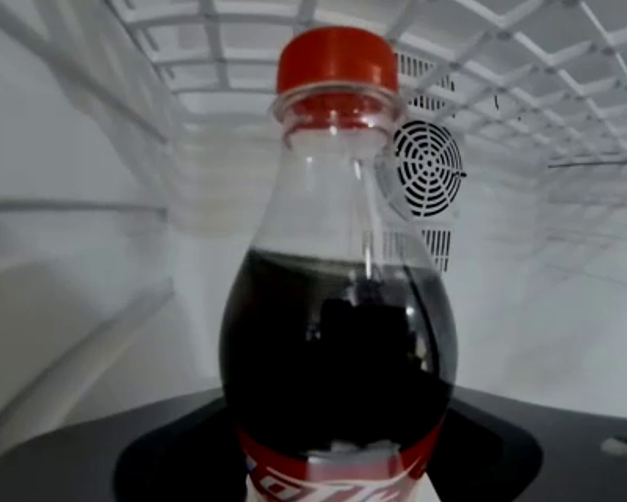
<question>Depth ordering question: the point at (543, 239) in front of the point at (254, 58) relative to the camera?</question>
<answer>no</answer>
<question>Camera-to-point at (254, 206) range?</question>
<answer>0.152 m</answer>
<question>Check which of the point at (218, 264) and the point at (496, 240) is farther from the camera.</question>
<answer>the point at (496, 240)</answer>
<question>What's the spatial distance between the point at (218, 264) and the point at (434, 256)?</question>
<answer>0.173 m</answer>
<question>Camera distance of the point at (309, 301)?</question>
<answer>0.074 m</answer>
<question>Distance of the point at (434, 256) from the lens?</question>
<answer>0.190 m</answer>
<question>If I drew a straight line from the point at (496, 240) to the point at (309, 301), how long would it be?</question>
<answer>0.229 m</answer>
